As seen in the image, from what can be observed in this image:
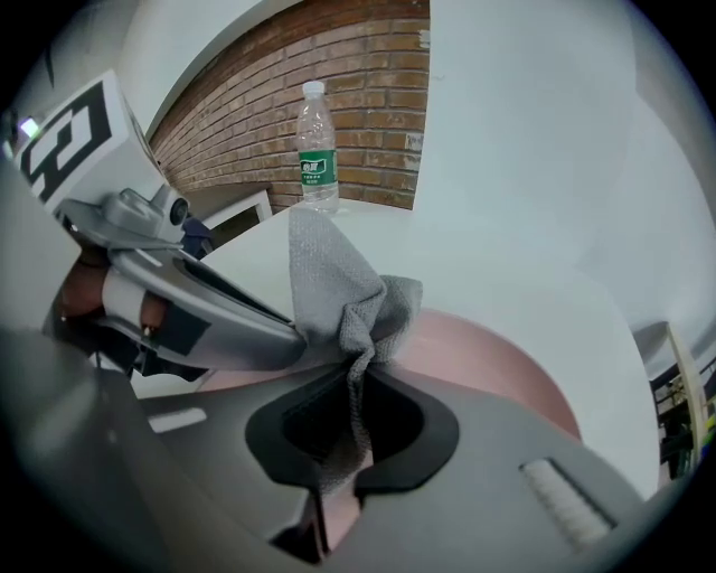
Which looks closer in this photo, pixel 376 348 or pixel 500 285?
pixel 376 348

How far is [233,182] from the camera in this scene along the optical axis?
0.740 metres

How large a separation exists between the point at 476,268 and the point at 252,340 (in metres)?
0.257

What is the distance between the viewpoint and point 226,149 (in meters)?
0.606

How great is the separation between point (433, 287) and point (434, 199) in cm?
22.4

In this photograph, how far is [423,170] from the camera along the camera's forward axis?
0.282 metres

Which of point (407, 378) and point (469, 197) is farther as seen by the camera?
point (469, 197)

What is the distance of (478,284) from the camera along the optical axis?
0.183 m

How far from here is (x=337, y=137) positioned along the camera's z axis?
450 mm

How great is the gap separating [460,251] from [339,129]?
51.9cm

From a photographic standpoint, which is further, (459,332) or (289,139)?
(289,139)

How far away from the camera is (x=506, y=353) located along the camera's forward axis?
0.097 m

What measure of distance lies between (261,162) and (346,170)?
424 mm

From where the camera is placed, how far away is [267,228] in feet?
0.927

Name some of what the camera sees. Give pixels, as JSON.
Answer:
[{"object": "cloth", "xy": [331, 280]}]

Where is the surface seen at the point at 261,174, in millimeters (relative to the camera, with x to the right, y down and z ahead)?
(-440, -485, 644)

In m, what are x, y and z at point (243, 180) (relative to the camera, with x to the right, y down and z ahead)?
(-0.586, -0.509, 0.703)

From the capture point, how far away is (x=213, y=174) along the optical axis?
750 mm
